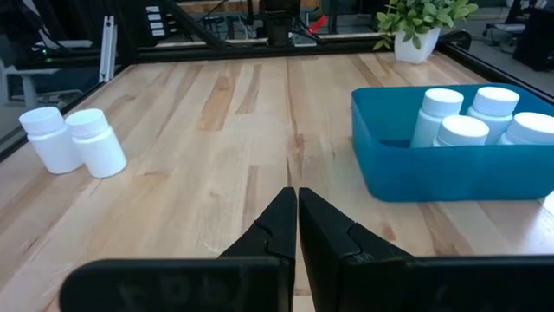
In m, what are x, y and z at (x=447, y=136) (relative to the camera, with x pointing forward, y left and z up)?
(0.241, -0.148, 0.015)

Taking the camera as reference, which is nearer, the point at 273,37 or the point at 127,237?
the point at 127,237

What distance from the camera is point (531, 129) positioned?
0.768ft

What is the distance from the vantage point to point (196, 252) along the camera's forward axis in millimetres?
238

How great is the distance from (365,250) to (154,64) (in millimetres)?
725

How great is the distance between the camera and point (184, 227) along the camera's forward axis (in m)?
0.26

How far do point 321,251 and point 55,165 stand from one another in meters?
0.37

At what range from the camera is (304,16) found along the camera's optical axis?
64.8cm

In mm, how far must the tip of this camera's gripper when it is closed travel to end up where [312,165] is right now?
219

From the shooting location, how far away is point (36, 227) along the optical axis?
0.875 feet

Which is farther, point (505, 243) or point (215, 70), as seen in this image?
point (215, 70)

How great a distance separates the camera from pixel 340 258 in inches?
2.30

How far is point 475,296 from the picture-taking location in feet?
0.12

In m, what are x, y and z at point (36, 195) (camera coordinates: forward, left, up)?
(0.303, 0.260, -0.046)

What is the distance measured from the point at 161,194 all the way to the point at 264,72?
1.219 feet

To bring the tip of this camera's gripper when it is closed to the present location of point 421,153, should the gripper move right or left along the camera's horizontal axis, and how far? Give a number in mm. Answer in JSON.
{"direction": "right", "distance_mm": 106}

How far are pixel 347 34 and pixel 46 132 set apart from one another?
2.197 feet

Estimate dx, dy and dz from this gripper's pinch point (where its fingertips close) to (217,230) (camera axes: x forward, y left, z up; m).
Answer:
(0.146, 0.063, -0.051)

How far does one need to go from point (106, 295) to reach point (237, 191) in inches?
10.30

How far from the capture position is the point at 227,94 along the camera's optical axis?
1.650 feet

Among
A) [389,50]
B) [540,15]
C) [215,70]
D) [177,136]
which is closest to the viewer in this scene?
[177,136]

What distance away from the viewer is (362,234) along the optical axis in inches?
2.67

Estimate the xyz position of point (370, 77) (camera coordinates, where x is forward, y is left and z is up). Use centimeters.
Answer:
(53.6, -18.0, 14.5)

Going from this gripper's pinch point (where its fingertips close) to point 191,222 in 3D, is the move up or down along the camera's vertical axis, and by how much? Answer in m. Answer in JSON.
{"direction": "down", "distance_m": 0.046}

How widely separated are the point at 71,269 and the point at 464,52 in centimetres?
72.5

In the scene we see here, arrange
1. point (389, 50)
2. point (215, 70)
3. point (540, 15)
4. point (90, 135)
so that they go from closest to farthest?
point (90, 135)
point (215, 70)
point (389, 50)
point (540, 15)
